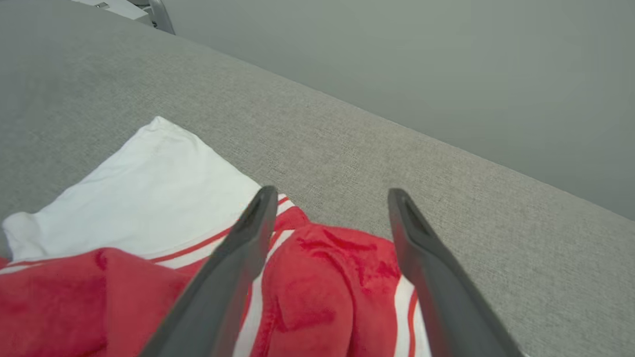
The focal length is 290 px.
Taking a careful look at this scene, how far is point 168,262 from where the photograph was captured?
16.9 cm

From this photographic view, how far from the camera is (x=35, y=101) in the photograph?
0.810ft

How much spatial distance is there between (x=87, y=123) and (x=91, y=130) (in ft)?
0.035

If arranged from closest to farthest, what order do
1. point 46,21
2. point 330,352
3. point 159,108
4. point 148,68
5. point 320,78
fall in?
1. point 330,352
2. point 159,108
3. point 148,68
4. point 46,21
5. point 320,78

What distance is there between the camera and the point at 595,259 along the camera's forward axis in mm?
195

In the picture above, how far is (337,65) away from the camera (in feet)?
1.567

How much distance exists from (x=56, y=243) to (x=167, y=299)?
10.6cm

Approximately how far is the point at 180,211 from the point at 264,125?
99mm

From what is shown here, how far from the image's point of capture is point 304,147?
23.5 centimetres

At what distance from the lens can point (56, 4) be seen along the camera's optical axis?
368 millimetres

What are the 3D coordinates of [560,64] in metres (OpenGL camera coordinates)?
(0.270, 0.126, -0.301)

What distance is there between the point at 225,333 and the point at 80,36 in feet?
1.329

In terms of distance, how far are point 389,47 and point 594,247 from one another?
32.9cm

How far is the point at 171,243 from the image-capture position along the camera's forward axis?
0.177 m

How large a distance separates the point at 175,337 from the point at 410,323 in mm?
134

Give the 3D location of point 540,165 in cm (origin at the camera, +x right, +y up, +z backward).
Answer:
(32.0, 1.9, -39.8)

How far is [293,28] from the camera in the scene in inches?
18.73

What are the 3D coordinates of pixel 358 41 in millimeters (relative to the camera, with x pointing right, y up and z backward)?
(62, 208, -424)

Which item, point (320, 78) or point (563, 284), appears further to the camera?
point (320, 78)

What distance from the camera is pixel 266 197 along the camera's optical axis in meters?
0.098

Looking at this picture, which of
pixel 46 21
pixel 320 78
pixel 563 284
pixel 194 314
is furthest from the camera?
pixel 320 78

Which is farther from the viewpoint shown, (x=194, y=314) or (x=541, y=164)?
(x=541, y=164)

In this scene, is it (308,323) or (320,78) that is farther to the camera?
(320,78)
